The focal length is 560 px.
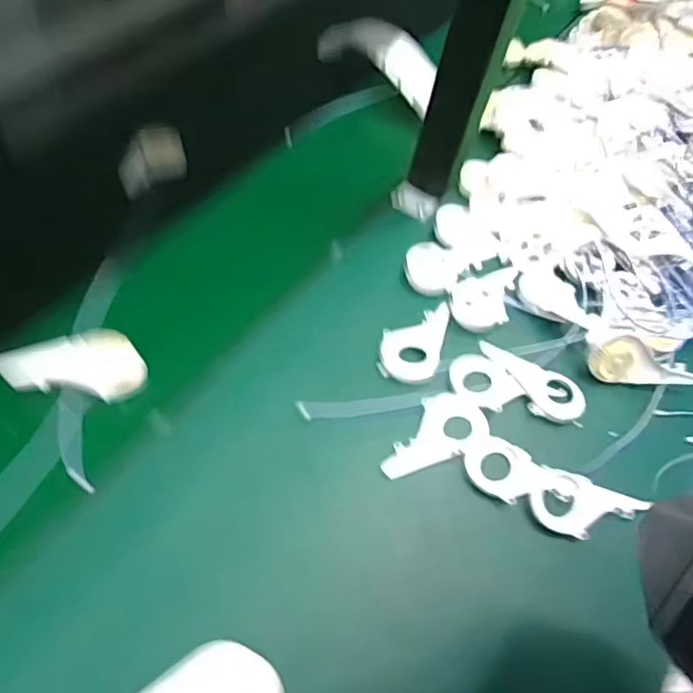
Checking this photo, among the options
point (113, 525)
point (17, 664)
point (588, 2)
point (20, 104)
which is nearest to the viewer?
point (17, 664)

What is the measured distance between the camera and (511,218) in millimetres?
590

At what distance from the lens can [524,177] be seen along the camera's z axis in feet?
2.045

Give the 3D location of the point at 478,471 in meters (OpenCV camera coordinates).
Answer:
(0.100, 0.098, 0.422)

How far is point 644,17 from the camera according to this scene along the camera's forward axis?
848mm

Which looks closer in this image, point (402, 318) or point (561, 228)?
point (402, 318)

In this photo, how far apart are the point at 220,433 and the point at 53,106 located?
1.842 ft

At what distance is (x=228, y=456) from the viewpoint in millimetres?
479

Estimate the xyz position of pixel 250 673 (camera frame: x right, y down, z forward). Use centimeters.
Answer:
(-5.6, 19.3, 30.4)

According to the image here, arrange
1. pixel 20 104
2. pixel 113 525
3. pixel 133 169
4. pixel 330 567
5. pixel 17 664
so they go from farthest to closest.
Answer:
1. pixel 20 104
2. pixel 133 169
3. pixel 330 567
4. pixel 113 525
5. pixel 17 664

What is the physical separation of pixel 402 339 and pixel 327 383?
0.077 m

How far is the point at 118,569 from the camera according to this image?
412mm

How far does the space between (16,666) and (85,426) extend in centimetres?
17.2

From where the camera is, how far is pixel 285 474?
48.5 cm

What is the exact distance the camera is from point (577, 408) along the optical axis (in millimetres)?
470

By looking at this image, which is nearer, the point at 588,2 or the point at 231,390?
the point at 231,390

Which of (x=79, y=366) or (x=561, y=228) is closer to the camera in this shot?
(x=79, y=366)

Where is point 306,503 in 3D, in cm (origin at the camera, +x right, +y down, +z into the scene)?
(-3.6, 14.2, 48.3)

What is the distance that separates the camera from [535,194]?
23.85 inches

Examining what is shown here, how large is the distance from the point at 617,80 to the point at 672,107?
0.072 m

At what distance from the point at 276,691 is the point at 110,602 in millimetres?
168

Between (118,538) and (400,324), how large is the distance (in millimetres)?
292

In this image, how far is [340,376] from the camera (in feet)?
1.639
